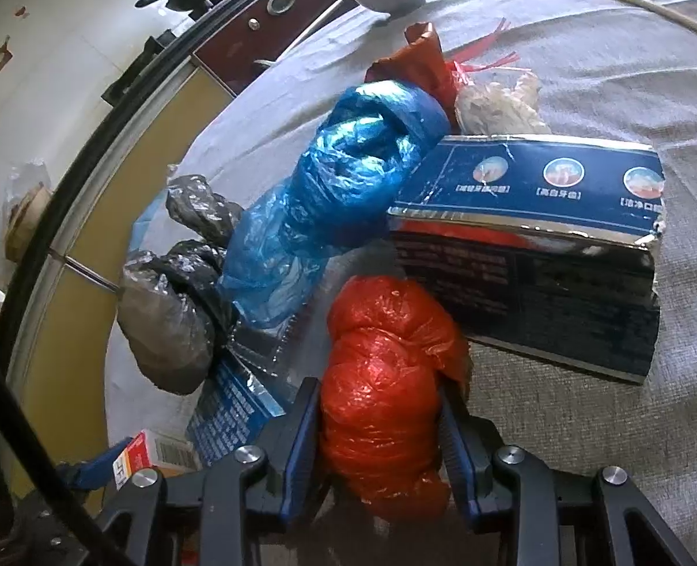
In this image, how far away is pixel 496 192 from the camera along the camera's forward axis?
9.2cm

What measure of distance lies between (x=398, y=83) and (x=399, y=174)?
64 mm

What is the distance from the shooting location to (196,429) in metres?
0.14

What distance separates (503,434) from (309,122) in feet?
1.00

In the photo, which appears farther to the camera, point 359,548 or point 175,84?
point 175,84

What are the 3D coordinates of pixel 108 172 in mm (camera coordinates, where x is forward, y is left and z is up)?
(451, 385, 177)

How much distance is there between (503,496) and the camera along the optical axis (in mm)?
63

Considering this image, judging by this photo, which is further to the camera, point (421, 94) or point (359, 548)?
point (421, 94)

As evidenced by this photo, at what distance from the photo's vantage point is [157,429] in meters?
0.23

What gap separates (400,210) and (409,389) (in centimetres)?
5.6

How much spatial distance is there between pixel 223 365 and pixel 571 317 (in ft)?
0.45

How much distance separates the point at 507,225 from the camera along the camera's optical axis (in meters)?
0.09

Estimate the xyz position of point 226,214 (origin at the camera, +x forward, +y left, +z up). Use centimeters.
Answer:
(18.1, 6.6, 3.7)

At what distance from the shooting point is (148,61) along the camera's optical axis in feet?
2.13

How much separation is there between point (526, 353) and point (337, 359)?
6.9 centimetres

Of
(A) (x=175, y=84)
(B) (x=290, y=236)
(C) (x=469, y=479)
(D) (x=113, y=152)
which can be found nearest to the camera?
(C) (x=469, y=479)

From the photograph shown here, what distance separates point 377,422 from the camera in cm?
9.6

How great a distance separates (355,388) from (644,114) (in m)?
0.20

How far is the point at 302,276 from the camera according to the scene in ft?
0.43

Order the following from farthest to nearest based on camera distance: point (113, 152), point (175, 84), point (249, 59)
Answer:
point (249, 59), point (175, 84), point (113, 152)

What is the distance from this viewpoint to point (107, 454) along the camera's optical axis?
0.17 metres

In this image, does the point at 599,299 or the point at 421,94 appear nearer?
the point at 599,299

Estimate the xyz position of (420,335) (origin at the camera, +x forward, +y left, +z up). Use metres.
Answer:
(0.111, -0.023, -0.017)
